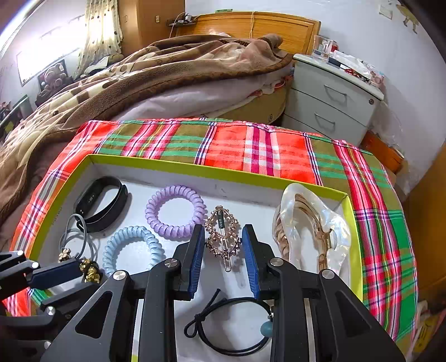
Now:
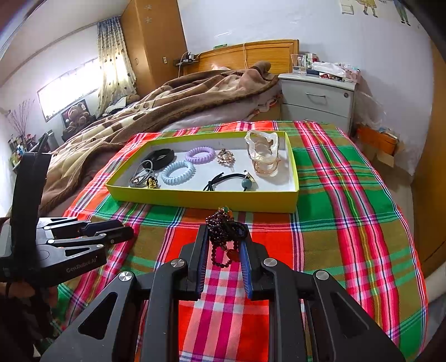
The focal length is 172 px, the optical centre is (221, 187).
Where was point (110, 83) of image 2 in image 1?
[93, 42]
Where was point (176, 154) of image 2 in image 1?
[130, 190]
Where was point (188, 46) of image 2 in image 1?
[186, 8]
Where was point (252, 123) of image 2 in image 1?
[272, 131]
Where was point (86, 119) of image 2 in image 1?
[62, 81]
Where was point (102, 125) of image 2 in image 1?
[70, 92]
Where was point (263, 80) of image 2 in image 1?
[273, 56]
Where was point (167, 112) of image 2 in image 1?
[142, 83]
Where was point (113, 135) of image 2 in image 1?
[71, 111]
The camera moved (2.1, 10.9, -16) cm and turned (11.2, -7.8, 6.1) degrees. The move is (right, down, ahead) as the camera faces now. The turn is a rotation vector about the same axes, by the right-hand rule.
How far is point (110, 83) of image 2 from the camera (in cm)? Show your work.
Same point in image 1: (93, 42)
Lens distortion: too large to triangulate
Depth: about 175.6 cm
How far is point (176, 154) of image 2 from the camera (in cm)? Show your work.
Same point in image 1: (130, 190)
Lens distortion: too large to triangulate
Depth: about 32.9 cm
